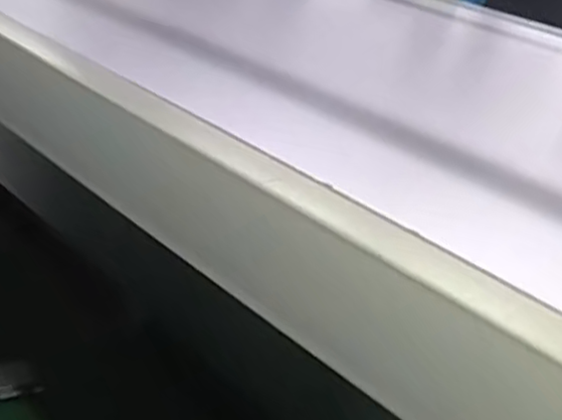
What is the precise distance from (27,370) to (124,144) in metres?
0.607

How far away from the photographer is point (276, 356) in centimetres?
83.5

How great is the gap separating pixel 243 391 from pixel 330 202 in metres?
0.608

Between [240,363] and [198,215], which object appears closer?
[198,215]

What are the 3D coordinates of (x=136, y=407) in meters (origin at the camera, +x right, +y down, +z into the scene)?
(-0.165, 0.226, 0.821)

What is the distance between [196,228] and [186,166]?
0.027 metres

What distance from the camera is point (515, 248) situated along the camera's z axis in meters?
0.283

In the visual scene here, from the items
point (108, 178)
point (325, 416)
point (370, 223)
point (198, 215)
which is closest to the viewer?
point (370, 223)

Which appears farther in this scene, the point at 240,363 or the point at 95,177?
the point at 240,363

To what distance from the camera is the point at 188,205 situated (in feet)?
0.964

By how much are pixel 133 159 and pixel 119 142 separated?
0.011 meters

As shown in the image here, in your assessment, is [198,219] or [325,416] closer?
[198,219]

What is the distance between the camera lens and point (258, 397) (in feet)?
2.684

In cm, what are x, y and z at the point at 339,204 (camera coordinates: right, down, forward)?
(2.1, -0.2, 25.8)

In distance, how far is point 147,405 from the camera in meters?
0.824

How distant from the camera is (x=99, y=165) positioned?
332mm

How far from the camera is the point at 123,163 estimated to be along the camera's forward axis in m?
0.315

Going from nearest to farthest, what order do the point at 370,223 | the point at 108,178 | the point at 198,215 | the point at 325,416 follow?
the point at 370,223 → the point at 198,215 → the point at 108,178 → the point at 325,416

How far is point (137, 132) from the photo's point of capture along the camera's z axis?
0.301 metres

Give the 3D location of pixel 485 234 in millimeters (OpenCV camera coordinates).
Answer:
(83, 10, 289)

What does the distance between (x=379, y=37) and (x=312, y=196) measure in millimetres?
867

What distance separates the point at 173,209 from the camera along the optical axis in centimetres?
30.1

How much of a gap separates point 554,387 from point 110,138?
210 mm
